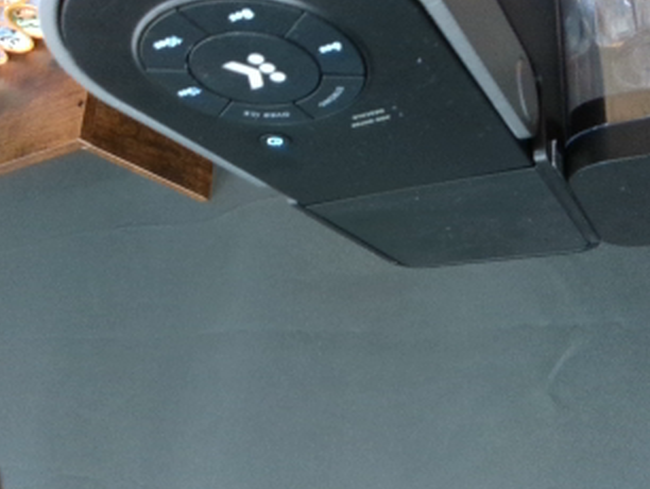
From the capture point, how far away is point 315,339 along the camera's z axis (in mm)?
549

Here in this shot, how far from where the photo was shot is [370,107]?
0.212m

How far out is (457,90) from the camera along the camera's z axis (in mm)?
201

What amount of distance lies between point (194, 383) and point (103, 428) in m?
0.117

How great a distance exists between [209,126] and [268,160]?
0.034 m

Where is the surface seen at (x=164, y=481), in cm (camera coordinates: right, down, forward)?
(-14.3, 21.1, 58.5)

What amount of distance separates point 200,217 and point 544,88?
469 mm

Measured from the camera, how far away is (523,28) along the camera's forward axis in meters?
0.233

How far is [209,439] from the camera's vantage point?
0.575m

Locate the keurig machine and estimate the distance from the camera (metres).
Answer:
[345,122], 0.223 metres

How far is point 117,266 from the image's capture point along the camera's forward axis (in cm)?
70.9

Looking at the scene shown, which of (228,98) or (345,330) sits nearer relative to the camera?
(228,98)

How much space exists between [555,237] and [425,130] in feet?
0.455

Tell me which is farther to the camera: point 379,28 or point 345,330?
point 345,330

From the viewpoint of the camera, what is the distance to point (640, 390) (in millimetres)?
406

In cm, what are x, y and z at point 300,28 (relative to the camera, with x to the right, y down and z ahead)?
(-0.6, -5.7, 17.3)

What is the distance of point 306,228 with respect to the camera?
1.932 ft

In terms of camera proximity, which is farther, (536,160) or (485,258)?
(485,258)
